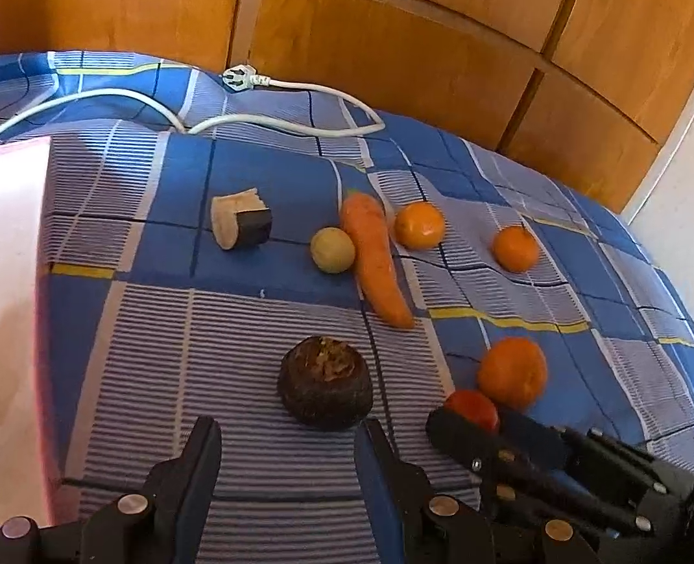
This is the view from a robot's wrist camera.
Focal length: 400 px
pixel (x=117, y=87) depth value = 33.6cm.
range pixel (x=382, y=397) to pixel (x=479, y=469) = 6.2cm.
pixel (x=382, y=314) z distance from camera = 22.0cm.
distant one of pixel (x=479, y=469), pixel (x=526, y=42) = Pixel (x=526, y=42).
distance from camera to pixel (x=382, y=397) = 18.5cm.
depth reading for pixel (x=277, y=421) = 15.7cm.
